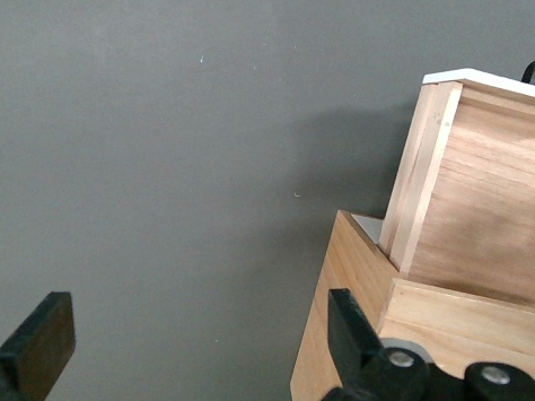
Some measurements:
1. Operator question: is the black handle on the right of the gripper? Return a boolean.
true
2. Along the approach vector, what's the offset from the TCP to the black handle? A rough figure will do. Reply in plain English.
The forward distance from the fingertips along the gripper's pointing direction to the black handle is 10in.
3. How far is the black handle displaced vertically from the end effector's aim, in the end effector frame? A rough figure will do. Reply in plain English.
In the eye-in-hand camera, the up/down gap between the gripper's aim and the black handle is 5in up.
